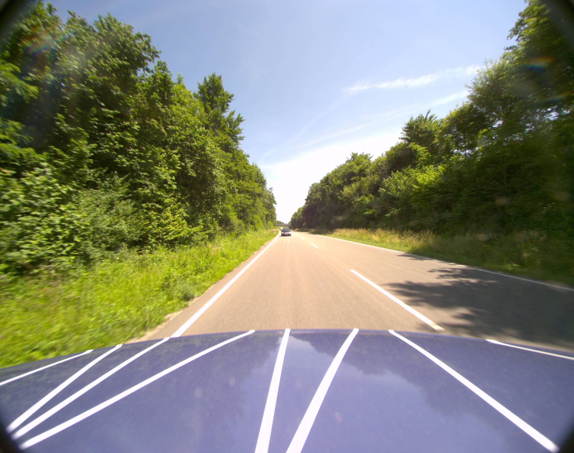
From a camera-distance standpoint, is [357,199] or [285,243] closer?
[285,243]

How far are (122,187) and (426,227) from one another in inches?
771

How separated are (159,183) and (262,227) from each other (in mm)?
40016

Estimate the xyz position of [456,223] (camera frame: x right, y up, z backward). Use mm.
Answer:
(11168, 374, -13328)

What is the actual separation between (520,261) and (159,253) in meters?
13.5

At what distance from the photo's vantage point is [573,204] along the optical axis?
27.6ft

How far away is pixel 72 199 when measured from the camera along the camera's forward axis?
606 centimetres

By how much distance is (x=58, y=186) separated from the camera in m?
5.77

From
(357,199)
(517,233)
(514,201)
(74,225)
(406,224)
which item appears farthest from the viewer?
(357,199)

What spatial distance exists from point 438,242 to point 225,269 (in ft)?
38.5

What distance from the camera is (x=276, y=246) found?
17571 mm

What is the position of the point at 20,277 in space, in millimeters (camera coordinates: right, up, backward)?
(-6302, -1141, -4753)

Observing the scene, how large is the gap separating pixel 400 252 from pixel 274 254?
288 inches

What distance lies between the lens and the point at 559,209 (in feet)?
28.1

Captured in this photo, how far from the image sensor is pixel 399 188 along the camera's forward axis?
786 inches

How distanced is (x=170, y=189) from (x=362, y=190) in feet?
89.2

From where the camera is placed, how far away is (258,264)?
9192 millimetres

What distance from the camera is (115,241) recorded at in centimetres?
739

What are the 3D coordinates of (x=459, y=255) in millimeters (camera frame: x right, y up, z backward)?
(7772, -1194, -9153)

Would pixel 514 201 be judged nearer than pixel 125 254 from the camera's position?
No

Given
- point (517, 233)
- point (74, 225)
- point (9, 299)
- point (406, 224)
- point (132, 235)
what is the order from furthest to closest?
point (406, 224) → point (517, 233) → point (132, 235) → point (74, 225) → point (9, 299)

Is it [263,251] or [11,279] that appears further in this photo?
[263,251]

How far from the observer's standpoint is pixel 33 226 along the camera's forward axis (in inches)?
190
